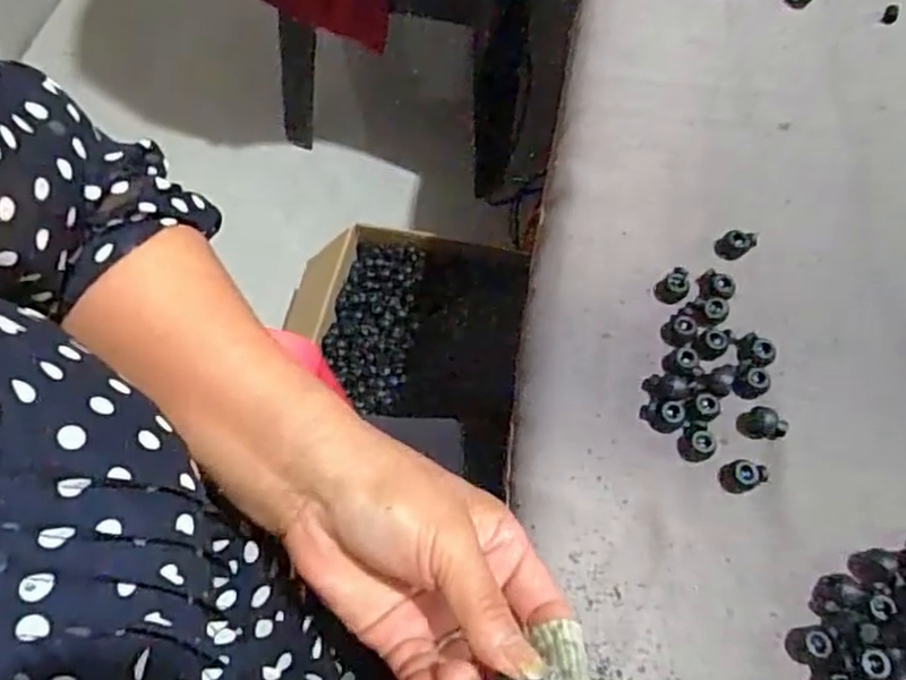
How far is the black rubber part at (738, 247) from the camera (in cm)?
42.2
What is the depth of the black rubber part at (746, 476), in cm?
36.3
